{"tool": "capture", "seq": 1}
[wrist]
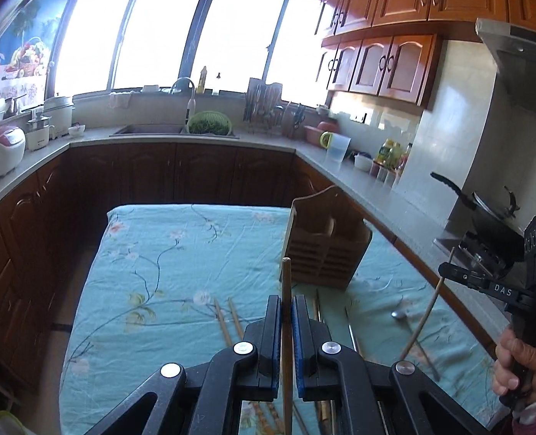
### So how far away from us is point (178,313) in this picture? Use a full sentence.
Relative to the camera, point (178,313) sits at a depth of 36.0cm.

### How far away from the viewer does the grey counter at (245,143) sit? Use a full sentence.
The grey counter at (245,143) lies at roughly 126.2cm from the camera.

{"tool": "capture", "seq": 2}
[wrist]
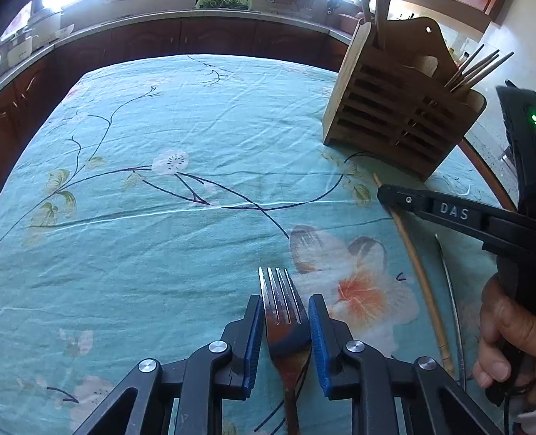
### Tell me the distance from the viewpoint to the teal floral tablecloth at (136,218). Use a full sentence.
In this image, the depth of the teal floral tablecloth at (136,218) is roughly 16.2cm.

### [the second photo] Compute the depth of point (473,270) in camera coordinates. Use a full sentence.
The camera sees point (473,270) at a depth of 20.3cm.

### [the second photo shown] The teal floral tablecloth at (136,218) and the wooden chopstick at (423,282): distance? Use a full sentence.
Taking depth into account, the teal floral tablecloth at (136,218) and the wooden chopstick at (423,282) are 24.2cm apart.

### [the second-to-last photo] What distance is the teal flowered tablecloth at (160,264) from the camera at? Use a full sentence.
The z-distance from the camera to the teal flowered tablecloth at (160,264) is 44.8cm.

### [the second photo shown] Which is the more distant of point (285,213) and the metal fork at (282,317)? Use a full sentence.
Between point (285,213) and the metal fork at (282,317), the more distant from the lens is point (285,213).

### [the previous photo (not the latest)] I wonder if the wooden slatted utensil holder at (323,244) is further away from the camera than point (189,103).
No.

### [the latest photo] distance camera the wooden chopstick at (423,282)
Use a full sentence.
As far as I can tell, the wooden chopstick at (423,282) is 17.7cm from the camera.

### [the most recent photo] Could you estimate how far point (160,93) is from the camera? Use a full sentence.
The scene depth at point (160,93) is 27.9cm.

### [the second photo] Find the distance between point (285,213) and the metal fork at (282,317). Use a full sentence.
Between point (285,213) and the metal fork at (282,317), the distance is 8.6cm.

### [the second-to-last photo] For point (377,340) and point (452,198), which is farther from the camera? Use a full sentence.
Of the two, point (377,340) and point (452,198), the farther is point (452,198).

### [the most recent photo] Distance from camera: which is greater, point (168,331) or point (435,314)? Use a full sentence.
Depth comparison of point (168,331) and point (435,314): the farther is point (435,314).

